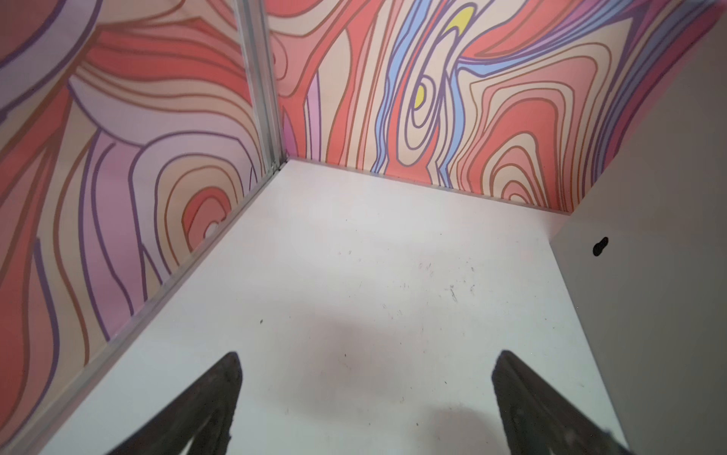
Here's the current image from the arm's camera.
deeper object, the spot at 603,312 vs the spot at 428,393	The spot at 603,312.
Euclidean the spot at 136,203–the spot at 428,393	363 mm.
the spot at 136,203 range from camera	289 mm.
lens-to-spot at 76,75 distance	219 mm.
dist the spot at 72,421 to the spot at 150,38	336 mm.
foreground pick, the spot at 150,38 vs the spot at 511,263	The spot at 150,38.
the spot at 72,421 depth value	201 mm.
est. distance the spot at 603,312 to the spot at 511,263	103 mm.
